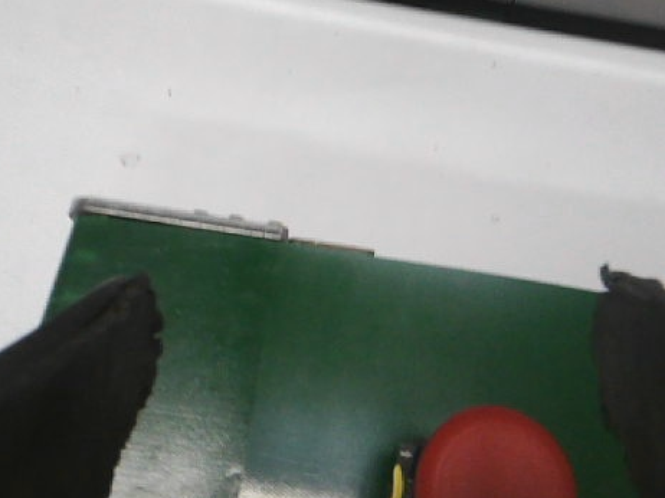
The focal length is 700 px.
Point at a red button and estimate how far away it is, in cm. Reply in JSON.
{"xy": [495, 474], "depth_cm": 16.8}
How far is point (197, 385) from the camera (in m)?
0.236
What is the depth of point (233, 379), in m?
0.237
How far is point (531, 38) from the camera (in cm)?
39.7
